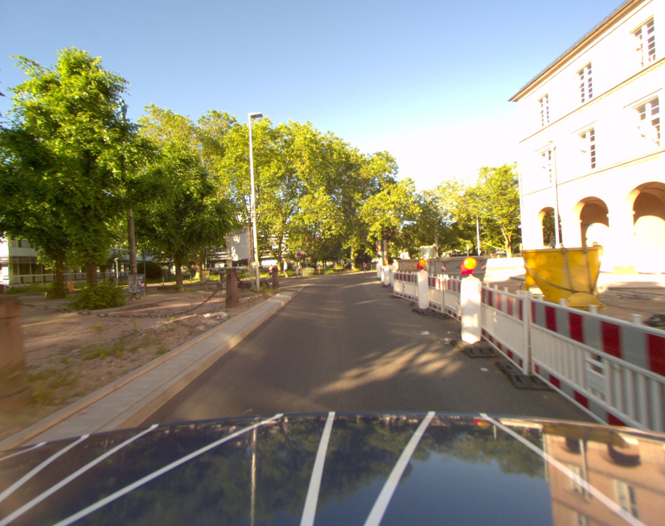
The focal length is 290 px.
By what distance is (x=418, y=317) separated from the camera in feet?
26.6

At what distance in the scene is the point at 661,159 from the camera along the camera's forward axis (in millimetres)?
13822

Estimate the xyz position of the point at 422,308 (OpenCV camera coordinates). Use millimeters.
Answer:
(2549, 1293, 8290)

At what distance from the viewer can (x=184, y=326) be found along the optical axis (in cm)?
688

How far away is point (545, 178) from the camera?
21266 millimetres

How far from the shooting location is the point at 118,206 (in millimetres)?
12216

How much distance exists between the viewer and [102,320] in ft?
29.7

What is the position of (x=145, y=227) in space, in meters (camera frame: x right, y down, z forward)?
(-10.59, -1.97, 16.73)

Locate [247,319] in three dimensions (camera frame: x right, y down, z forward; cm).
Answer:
(-242, 161, 837)

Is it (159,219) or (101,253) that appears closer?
(101,253)

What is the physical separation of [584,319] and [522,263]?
1.36m

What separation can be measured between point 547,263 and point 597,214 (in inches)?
832

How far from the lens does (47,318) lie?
10285mm

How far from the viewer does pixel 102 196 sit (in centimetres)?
1153

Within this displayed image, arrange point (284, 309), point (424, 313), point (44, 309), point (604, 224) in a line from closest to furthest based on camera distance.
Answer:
point (424, 313)
point (284, 309)
point (44, 309)
point (604, 224)

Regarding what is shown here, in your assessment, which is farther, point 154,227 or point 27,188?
point 154,227

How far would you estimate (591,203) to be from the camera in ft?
67.9

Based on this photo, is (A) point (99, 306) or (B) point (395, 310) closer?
(B) point (395, 310)

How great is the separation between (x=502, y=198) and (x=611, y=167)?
25049mm

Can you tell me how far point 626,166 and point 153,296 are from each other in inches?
1063

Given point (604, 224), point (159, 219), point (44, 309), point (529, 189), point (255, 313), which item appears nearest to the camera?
point (255, 313)

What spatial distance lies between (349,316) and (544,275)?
5129mm

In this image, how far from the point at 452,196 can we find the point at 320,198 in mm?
18087
